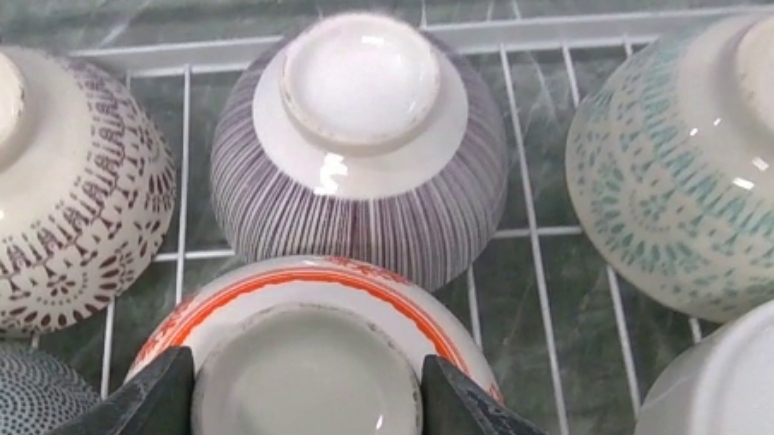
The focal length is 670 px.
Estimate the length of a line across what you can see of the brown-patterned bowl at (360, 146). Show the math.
Physical size ≈ 10.0 cm
Opposite edges: (220, 121), (507, 168)
Apparent size = √((507 - 220)² + (168 - 121)²) = 291 px
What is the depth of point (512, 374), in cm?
27.6
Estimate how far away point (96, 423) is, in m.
0.101
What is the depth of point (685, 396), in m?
0.191
